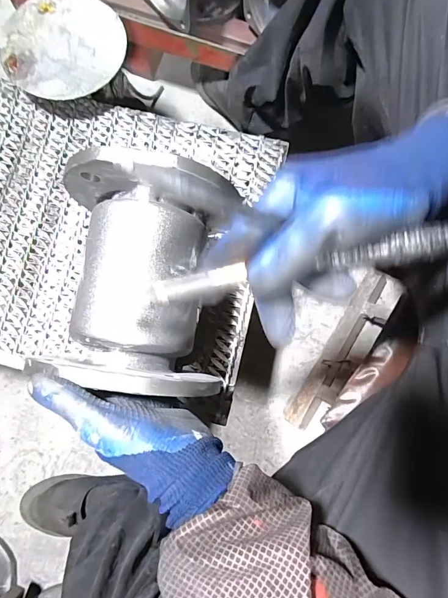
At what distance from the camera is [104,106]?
0.509 m

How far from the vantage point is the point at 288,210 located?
21.6 cm

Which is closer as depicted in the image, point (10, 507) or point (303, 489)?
point (303, 489)

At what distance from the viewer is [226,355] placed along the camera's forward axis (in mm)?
455

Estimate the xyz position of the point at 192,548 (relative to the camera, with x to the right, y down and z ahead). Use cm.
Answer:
(-1.9, 14.8, 21.2)

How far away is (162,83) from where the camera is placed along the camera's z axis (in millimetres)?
739

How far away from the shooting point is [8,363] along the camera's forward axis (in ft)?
1.471

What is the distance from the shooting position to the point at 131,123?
1.659ft

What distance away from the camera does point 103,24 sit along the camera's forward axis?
477 mm

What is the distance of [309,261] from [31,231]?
1.389 ft

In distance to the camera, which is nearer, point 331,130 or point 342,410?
point 342,410

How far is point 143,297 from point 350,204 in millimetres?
188

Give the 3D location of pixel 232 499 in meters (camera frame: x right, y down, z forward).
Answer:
(0.005, 0.123, 0.220)

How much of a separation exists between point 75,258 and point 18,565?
20.57 inches

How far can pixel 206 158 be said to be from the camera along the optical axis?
1.659 ft

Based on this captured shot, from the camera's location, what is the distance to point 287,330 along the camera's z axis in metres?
0.244

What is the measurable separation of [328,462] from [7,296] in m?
0.435

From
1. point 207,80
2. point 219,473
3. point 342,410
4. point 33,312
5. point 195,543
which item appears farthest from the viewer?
point 207,80

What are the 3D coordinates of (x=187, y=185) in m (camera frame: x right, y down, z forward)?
(-0.018, -0.058, 0.181)

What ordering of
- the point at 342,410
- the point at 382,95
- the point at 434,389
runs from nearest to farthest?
the point at 434,389
the point at 382,95
the point at 342,410

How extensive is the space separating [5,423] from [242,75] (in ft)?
2.306

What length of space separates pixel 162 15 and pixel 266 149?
0.353m

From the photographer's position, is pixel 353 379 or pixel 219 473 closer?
pixel 219 473
